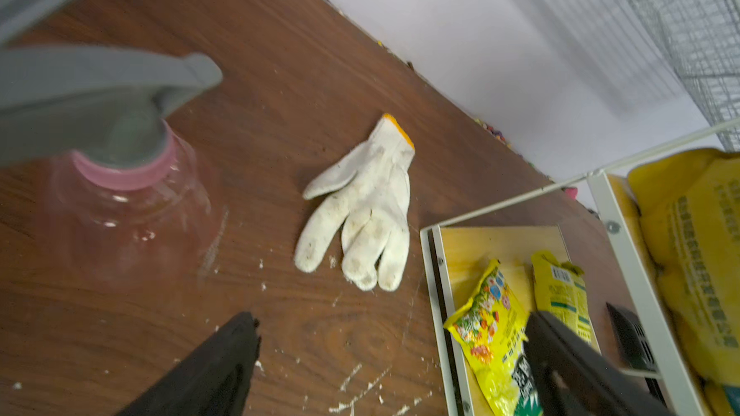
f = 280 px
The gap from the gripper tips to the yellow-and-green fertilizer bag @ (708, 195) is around 199mm.
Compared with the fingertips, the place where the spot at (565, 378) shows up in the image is lower.
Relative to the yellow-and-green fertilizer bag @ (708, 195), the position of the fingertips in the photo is lower.
